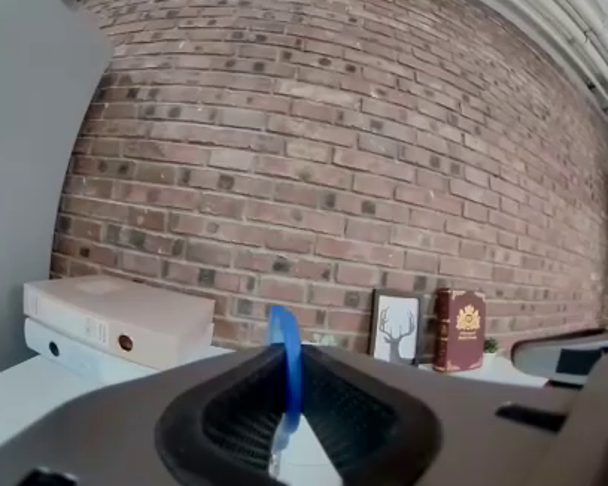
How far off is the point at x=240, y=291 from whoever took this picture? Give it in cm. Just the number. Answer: 52.5
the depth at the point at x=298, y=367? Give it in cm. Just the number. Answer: 10.4
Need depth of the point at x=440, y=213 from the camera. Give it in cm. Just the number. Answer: 60.2
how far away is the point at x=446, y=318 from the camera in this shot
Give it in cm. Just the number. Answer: 54.0
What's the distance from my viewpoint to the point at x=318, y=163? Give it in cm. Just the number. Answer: 55.2
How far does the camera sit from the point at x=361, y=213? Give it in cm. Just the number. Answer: 56.7
